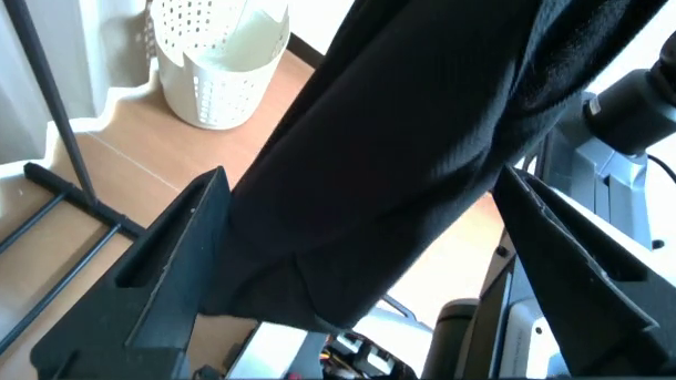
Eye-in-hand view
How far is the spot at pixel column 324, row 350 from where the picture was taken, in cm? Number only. 93.4
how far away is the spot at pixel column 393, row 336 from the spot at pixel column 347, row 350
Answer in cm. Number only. 13.3
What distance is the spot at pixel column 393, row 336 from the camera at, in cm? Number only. 89.2
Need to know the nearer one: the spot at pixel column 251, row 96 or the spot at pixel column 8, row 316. spot at pixel column 8, row 316
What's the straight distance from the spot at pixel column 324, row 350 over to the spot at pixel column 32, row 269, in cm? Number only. 74.5
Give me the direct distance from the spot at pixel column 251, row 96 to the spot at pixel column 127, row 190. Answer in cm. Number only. 45.9
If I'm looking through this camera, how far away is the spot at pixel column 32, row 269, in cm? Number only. 87.5
